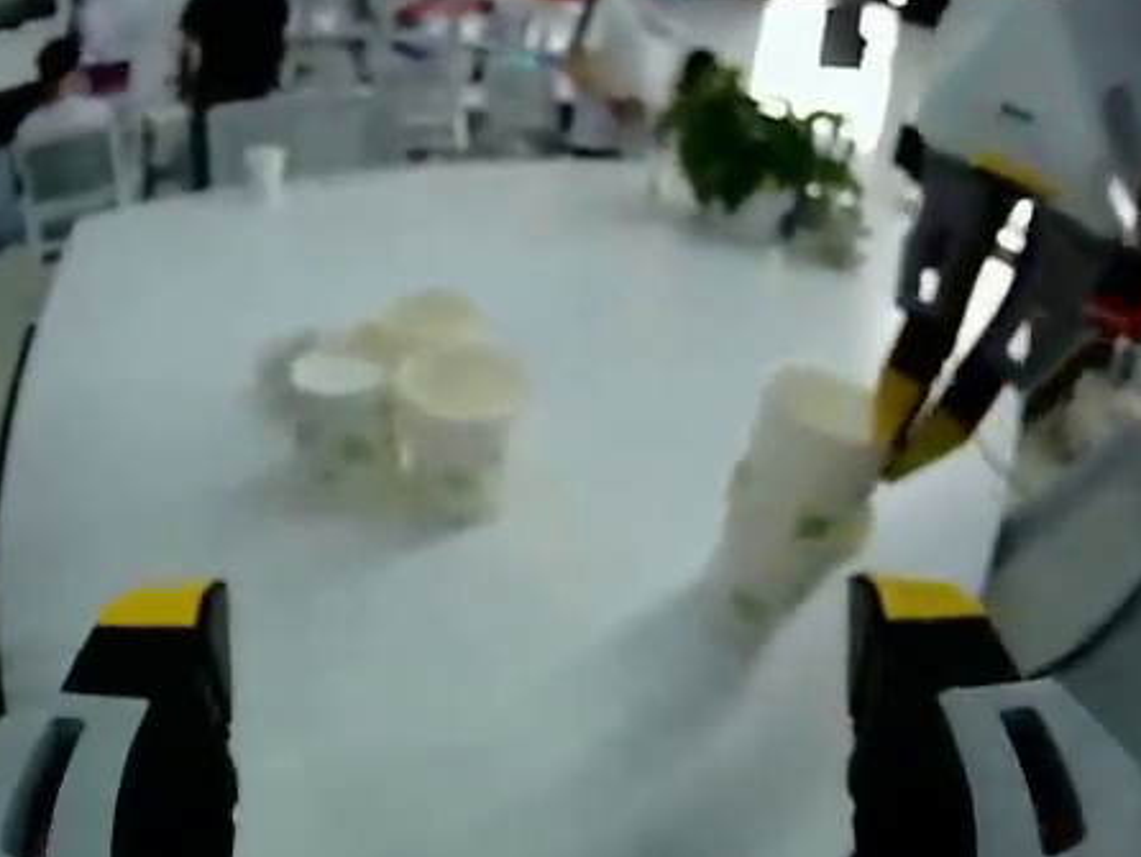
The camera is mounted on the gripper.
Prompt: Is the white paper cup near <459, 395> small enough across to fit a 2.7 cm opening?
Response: No.

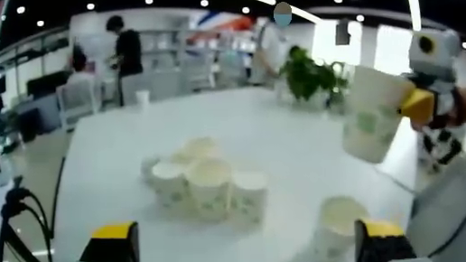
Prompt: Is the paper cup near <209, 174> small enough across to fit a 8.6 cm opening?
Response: Yes.

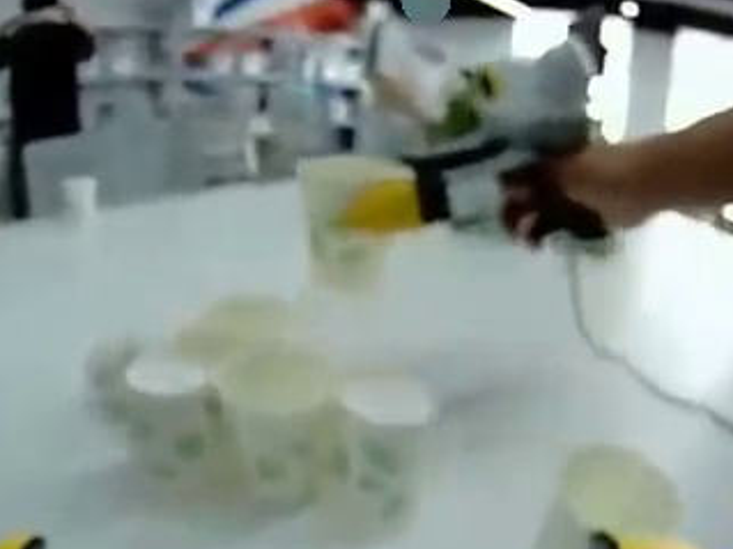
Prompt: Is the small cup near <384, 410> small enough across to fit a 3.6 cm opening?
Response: No.

